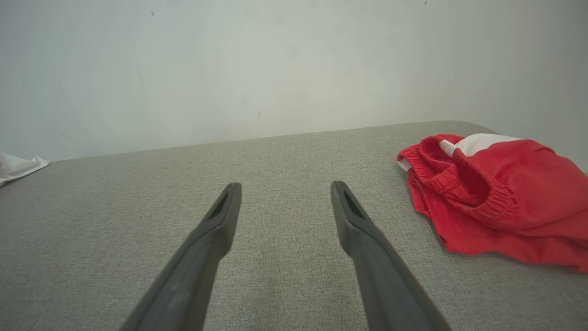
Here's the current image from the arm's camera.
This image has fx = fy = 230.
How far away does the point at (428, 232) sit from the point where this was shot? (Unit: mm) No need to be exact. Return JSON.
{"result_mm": 199}

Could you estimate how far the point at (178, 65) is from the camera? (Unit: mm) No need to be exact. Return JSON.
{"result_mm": 501}

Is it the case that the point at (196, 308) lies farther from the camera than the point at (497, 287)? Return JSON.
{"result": false}

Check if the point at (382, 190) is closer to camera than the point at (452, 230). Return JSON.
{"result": false}

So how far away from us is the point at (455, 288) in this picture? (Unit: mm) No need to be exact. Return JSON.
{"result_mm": 161}

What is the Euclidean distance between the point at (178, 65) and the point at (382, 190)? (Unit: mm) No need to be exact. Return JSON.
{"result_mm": 514}

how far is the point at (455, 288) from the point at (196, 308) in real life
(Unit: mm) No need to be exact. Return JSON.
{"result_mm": 179}

